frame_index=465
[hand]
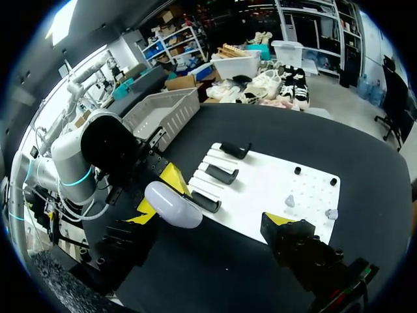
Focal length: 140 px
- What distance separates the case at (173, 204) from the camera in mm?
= 103
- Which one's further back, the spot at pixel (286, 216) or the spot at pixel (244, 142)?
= spot at pixel (244, 142)
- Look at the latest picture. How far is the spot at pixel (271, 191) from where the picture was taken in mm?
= 222
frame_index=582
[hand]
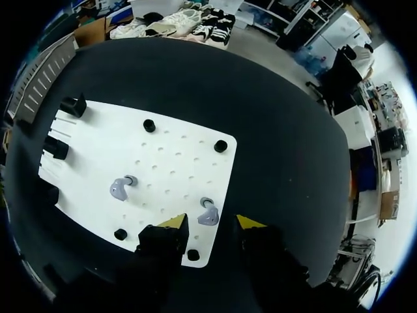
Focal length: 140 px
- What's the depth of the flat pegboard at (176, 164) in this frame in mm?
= 139
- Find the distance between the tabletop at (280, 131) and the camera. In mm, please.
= 188
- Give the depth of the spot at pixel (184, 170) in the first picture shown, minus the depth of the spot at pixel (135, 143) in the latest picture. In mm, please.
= 194
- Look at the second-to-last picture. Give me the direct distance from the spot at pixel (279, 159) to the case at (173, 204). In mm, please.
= 225
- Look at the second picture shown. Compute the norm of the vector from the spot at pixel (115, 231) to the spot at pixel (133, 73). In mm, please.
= 215
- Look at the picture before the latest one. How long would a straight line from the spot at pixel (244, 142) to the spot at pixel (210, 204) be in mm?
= 171
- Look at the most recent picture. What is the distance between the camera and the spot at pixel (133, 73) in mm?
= 152
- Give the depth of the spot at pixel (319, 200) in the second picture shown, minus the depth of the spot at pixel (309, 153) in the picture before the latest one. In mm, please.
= -51
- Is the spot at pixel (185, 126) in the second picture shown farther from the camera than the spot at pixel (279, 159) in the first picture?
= No.
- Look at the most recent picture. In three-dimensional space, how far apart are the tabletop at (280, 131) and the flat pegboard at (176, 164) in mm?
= 159
